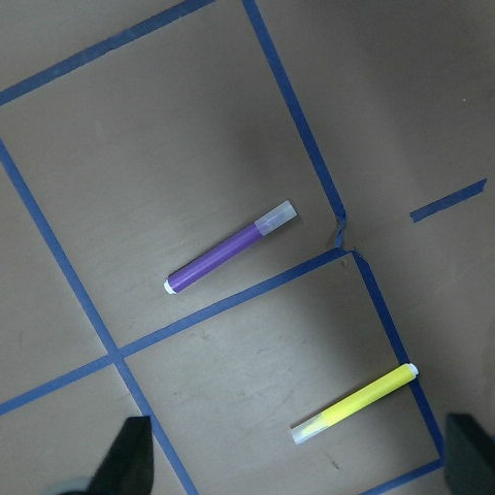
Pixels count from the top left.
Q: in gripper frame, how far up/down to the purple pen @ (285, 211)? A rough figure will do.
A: Move 6 cm up.
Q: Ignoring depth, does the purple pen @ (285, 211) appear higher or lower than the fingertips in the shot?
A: In the shot, the purple pen @ (285, 211) appears higher than the fingertips.
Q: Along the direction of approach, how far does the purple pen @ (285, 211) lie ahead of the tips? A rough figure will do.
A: Still 26 cm.
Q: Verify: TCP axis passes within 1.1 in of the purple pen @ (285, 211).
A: Nope.
